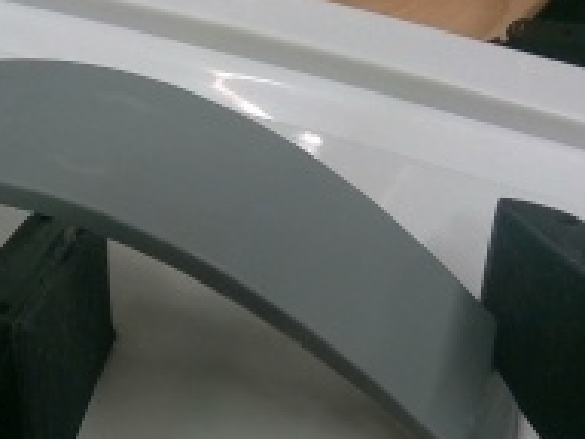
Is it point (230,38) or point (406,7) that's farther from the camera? It's point (406,7).
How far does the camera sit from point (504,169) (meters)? Looks like 0.143 m.
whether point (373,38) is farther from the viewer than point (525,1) Nope
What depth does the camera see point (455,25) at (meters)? Roughly 0.347 m from the viewpoint.
